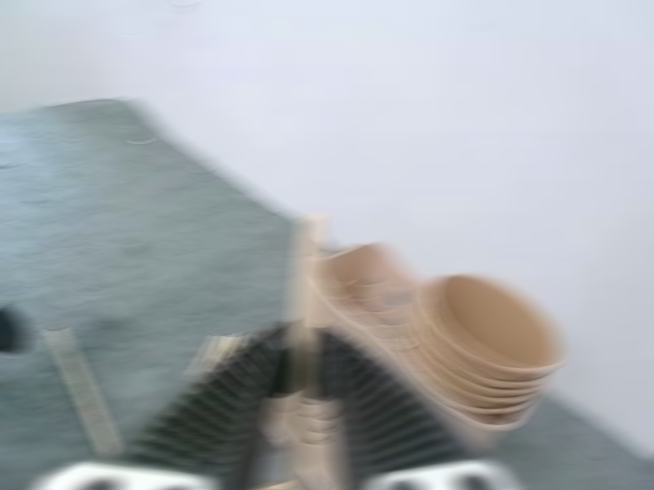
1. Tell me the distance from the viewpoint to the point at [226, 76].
596 millimeters
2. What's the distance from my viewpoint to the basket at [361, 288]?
365 millimeters
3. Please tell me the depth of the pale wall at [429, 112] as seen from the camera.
469 millimeters
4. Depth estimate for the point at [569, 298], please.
473 millimeters
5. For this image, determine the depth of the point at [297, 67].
532 millimeters
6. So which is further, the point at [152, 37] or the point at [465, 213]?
the point at [152, 37]
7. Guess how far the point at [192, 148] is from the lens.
689 millimeters
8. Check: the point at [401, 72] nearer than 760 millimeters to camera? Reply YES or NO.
YES
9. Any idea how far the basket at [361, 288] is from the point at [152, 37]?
502 millimeters
